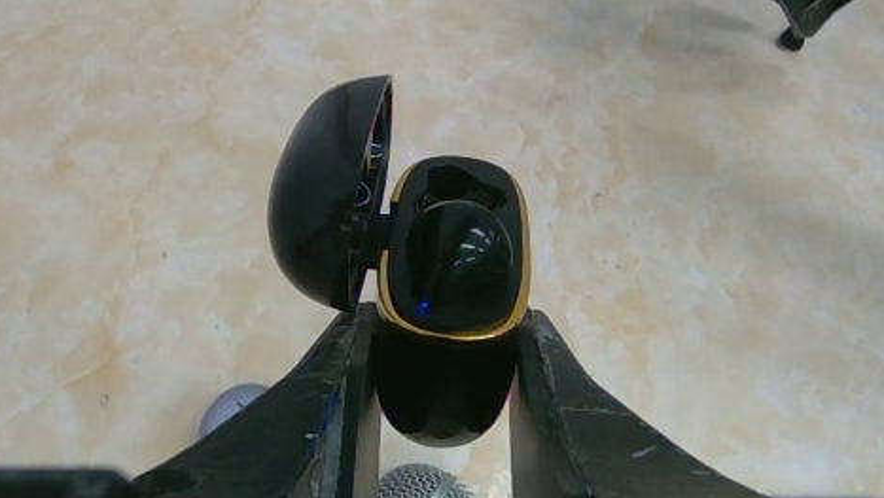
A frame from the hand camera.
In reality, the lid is 1.6 centimetres wide.
